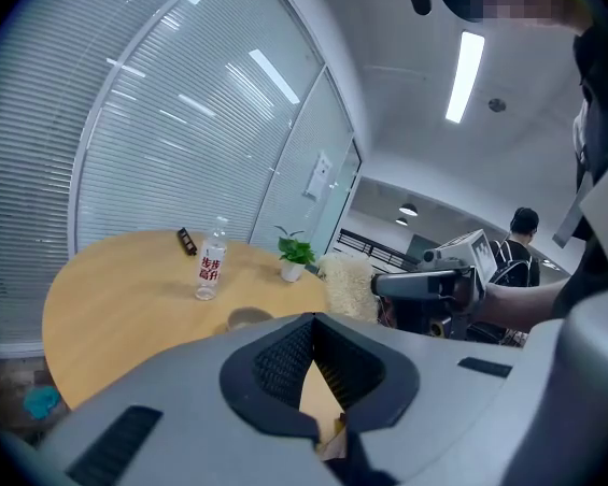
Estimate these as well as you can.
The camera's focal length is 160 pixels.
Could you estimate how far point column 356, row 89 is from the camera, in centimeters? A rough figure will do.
139 centimeters

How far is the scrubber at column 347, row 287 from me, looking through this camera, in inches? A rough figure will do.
7 inches

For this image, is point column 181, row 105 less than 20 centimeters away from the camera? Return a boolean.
false

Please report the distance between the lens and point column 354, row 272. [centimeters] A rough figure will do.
18 centimeters

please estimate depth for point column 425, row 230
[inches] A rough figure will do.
135 inches

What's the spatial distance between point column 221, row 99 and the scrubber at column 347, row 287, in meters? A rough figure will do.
1.00 meters

